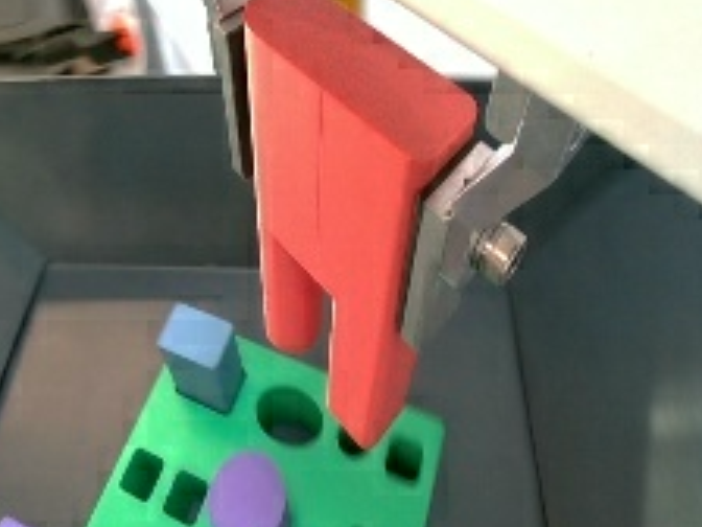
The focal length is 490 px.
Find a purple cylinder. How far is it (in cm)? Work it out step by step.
Pixel: (252, 509)
Endpoints: (208, 517), (289, 517)
Apparent size = 289 − 208 = 81 px
Actual size ≈ 5.1 cm
Distance from the camera = focal length × actual size ÷ apparent size = 490 × 5.1 ÷ 81 = 30.9 cm
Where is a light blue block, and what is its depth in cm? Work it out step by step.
Pixel: (199, 352)
Endpoints: (162, 336), (243, 376)
Apparent size = √((243 − 162)² + (376 − 336)²) = 90 px
Actual size ≈ 6.8 cm
Distance from the camera = focal length × actual size ÷ apparent size = 490 × 6.8 ÷ 90 = 37.0 cm
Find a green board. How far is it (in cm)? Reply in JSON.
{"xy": [399, 522], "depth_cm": 34.8}
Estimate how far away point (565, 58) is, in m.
0.07
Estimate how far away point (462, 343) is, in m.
0.47
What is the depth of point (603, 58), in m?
0.06
